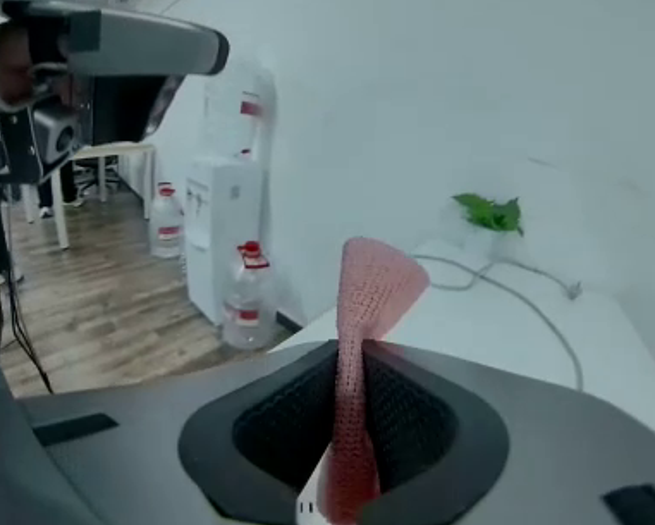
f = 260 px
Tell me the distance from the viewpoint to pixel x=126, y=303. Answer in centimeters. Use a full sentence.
The estimated depth of pixel x=126, y=303 from the camera is 146.1 cm.
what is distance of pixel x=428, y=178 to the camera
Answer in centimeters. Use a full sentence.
Along the camera's viewing axis, pixel x=428, y=178 is 76.8 cm out.
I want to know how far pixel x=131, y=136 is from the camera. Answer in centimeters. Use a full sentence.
Pixel x=131, y=136 lies at roughly 14.3 cm from the camera.
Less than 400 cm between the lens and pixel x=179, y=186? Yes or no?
Yes.
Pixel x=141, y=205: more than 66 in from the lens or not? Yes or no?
Yes.
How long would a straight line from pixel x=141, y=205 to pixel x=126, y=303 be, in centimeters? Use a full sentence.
The distance from pixel x=141, y=205 to pixel x=126, y=303 is 194.8 cm.
